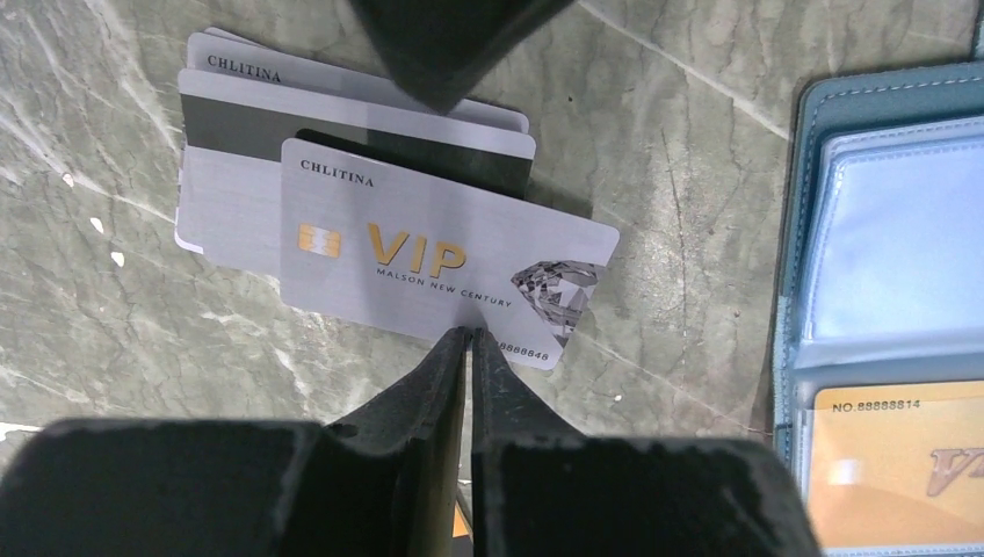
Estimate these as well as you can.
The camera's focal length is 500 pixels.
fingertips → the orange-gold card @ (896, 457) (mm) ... 134
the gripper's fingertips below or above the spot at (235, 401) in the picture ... above
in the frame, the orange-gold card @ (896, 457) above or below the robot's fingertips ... below
